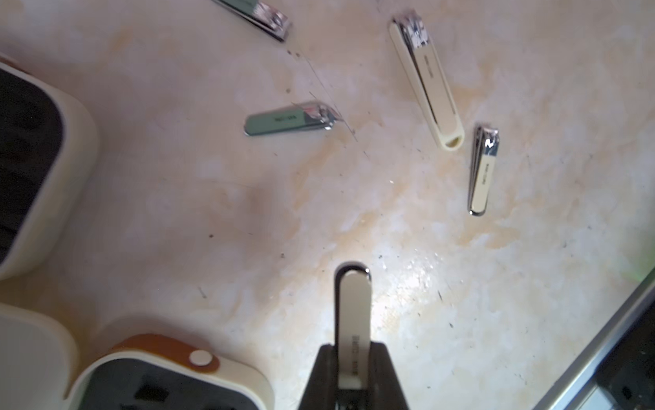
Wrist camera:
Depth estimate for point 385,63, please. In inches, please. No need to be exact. Somewhere near 7 inches.
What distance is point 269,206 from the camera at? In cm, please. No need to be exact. About 17 centimetres from the camera.
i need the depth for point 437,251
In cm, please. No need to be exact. Maybe 17 centimetres.
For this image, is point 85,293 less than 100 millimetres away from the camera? No
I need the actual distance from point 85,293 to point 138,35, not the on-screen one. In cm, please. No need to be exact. They're about 14 centimetres apart.
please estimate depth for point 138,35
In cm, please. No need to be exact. I'd say 16 centimetres.
